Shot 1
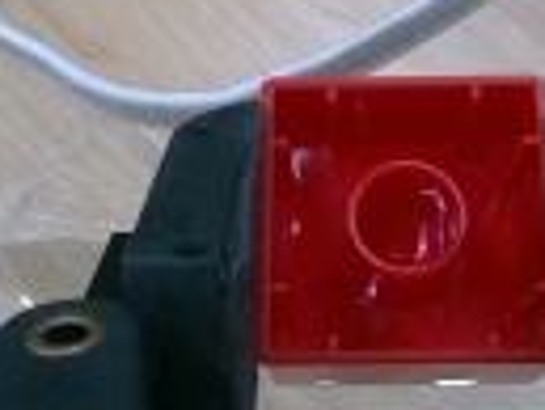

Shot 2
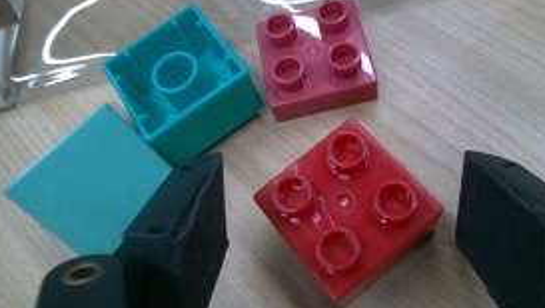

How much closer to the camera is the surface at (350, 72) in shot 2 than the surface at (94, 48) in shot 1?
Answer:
30 centimetres.
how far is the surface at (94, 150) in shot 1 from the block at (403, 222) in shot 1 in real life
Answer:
Approx. 30 centimetres.
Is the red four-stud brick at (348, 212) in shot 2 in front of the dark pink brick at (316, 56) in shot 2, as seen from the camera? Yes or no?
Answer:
Yes.
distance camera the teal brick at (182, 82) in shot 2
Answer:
Approx. 13 centimetres.
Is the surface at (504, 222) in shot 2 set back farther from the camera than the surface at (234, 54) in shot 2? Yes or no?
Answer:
No.
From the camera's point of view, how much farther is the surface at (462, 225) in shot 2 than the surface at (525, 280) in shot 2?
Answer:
Approx. 3 centimetres.
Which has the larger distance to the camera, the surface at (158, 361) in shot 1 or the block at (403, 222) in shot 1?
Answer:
The block at (403, 222) in shot 1.
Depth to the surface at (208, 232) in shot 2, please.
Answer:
Approx. 8 centimetres.
